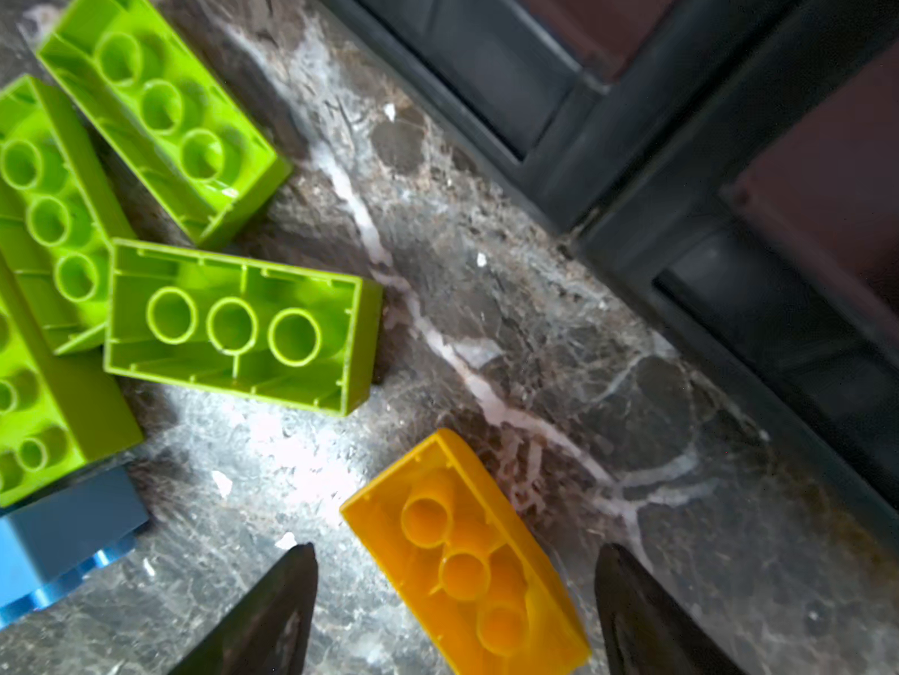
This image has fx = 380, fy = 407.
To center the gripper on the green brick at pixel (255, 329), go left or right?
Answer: left
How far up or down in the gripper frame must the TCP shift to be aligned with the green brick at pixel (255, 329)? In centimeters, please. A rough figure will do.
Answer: up by 5 cm
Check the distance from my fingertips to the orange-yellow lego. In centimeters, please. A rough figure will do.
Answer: around 1 cm
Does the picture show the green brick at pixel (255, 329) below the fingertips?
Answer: no
